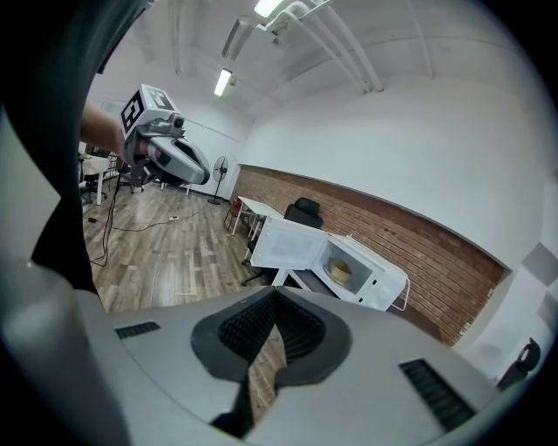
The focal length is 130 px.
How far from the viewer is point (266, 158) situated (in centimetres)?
249.6

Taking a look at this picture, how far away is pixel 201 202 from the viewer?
3.09 metres

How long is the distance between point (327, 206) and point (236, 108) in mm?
4107

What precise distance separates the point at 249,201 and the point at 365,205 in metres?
1.61

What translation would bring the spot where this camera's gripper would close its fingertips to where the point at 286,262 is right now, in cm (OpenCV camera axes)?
(4.0, 14.4, 53.3)

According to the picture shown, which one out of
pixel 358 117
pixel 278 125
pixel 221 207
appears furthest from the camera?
pixel 221 207

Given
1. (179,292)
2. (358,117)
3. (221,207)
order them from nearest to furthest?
1. (179,292)
2. (358,117)
3. (221,207)

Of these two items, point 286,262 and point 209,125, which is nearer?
point 286,262

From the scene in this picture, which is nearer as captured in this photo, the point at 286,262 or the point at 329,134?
the point at 286,262

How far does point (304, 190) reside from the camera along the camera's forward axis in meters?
1.80

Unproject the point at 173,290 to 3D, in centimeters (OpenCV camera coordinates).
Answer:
(-92.3, 58.3, 88.2)

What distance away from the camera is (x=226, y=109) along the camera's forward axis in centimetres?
299.2

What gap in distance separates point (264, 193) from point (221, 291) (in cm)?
191.0

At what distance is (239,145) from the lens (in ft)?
11.82

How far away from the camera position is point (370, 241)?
108.3 centimetres

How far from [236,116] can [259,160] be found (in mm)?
2123

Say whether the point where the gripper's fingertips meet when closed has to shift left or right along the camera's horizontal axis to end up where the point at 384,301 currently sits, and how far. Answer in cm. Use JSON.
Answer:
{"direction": "right", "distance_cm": 40.2}

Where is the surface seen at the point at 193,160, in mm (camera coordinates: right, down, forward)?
(-141, -102, 180)

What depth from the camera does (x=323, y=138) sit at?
150.2 centimetres

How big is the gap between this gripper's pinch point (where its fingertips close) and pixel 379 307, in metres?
0.55

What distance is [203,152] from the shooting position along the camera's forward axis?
10.331 feet

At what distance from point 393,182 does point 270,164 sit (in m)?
1.99

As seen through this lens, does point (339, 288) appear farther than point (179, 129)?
Yes

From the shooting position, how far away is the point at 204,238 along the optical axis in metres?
1.81

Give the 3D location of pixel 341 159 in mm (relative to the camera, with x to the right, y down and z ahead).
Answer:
(673, -695, 1281)

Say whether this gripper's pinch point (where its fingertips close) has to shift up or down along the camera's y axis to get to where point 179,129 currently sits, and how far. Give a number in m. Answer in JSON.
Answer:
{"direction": "up", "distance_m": 0.229}

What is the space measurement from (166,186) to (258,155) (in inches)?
110.36
